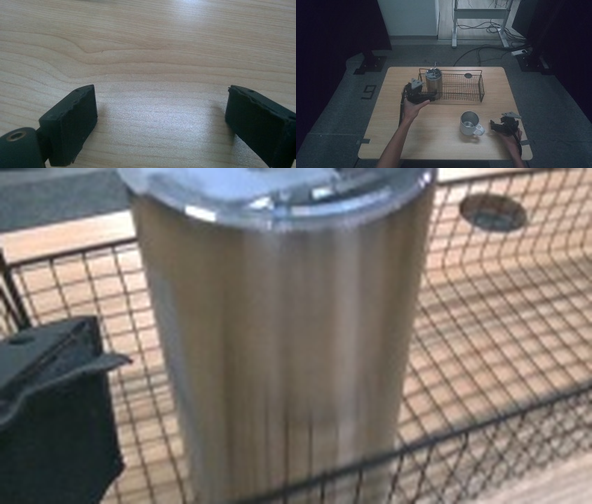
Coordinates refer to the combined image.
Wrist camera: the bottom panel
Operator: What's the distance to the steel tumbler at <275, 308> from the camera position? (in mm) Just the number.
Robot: 166
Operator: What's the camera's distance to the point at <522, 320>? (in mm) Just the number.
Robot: 365
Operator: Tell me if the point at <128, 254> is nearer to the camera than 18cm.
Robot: No.
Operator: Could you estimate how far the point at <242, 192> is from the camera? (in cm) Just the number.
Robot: 15.9
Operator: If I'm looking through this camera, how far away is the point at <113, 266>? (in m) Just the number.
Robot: 0.397
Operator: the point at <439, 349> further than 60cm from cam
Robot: No.
